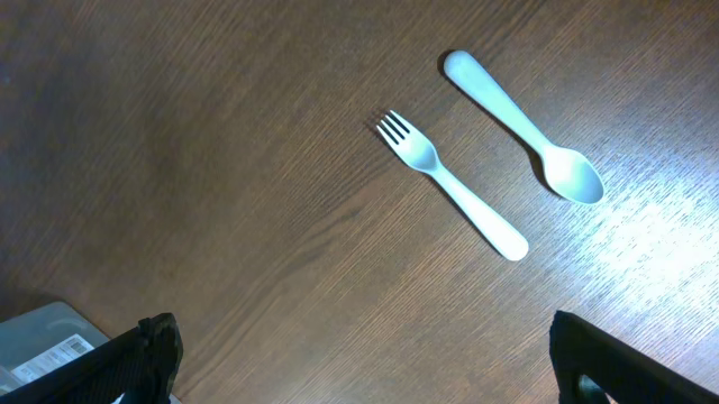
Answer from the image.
the white fork located at 408,141 sideways distance from gripper: 0.04m to the right
the white spoon located at 573,177 sideways distance from gripper: 0.17m to the right
gripper approach distance the white spoon located at 573,177: 0.19m
the white fork located at 408,141 depth estimate: 0.29m
